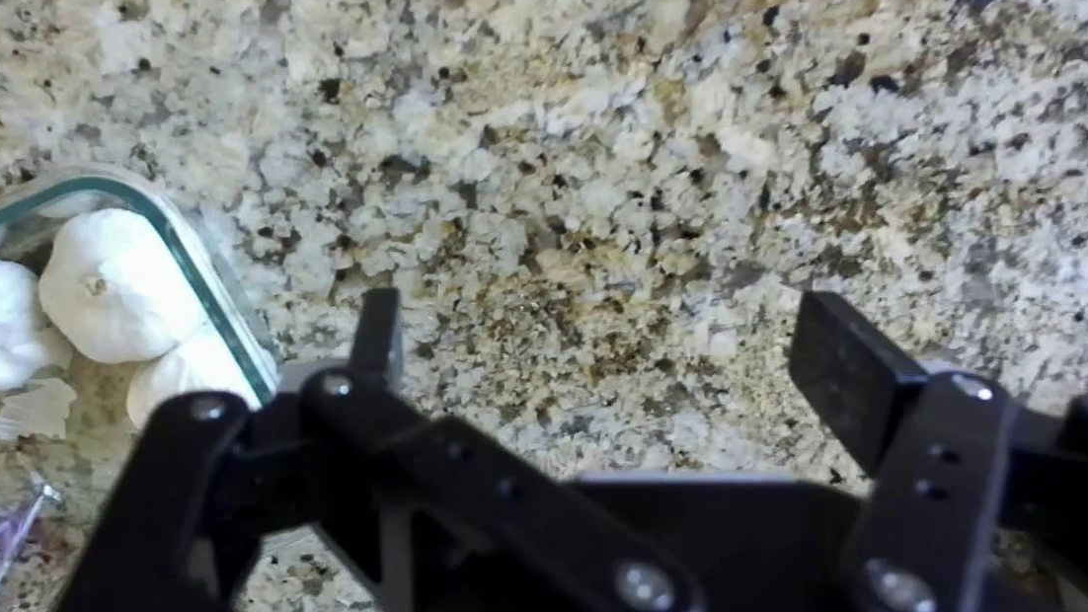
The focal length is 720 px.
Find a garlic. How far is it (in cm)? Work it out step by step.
Pixel: (120, 302)
Opposite edges: (67, 221), (157, 357)
Size in the image = sqrt((157 - 67)**2 + (357 - 221)**2) = 163 px
Physical size ~ 6.2 cm
Depth = focal length * physical size / size in the image = 720 * 6.2 / 163 = 27.4 cm
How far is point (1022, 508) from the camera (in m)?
0.115
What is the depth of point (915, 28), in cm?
29.3
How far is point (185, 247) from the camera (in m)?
0.251
